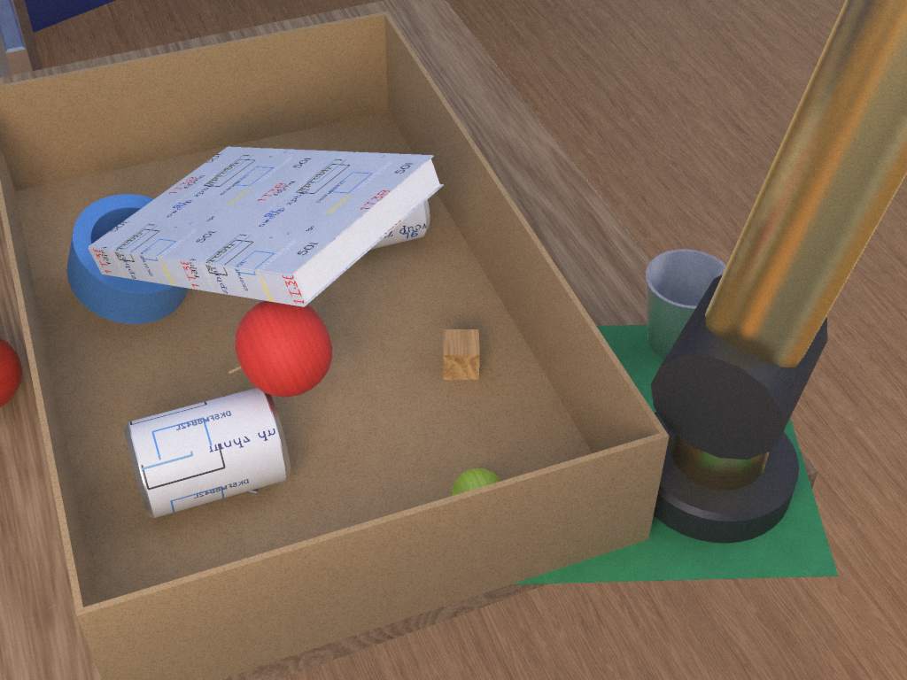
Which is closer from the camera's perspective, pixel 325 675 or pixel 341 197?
pixel 341 197

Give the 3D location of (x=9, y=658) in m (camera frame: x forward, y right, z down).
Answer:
(0.843, -0.308, 0.221)

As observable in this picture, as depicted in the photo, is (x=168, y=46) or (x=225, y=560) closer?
(x=225, y=560)

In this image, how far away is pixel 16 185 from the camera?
120.1 cm

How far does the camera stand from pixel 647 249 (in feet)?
8.399

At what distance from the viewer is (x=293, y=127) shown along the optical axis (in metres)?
1.273

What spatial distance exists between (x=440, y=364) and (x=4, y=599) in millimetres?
390

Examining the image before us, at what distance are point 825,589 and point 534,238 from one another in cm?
122.8

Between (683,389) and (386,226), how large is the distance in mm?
252

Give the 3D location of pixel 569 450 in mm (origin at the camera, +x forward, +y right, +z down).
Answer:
(973, 93, 88)

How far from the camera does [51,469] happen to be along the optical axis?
0.807 m

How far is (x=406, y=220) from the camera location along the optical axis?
3.640 ft

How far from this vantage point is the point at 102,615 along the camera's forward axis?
73.7cm

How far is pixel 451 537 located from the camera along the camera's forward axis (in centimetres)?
81.7

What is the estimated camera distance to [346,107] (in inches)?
50.43

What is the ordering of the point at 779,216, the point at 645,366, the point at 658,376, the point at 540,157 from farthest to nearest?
the point at 540,157, the point at 645,366, the point at 658,376, the point at 779,216

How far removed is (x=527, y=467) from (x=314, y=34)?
51.4 cm
